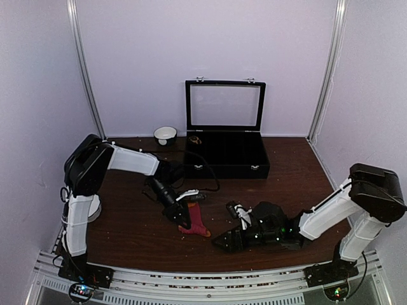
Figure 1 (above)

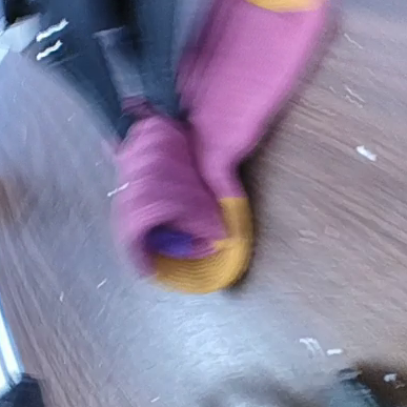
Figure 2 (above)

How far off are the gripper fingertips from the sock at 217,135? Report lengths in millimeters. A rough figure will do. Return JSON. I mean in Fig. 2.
{"estimate_mm": 106}
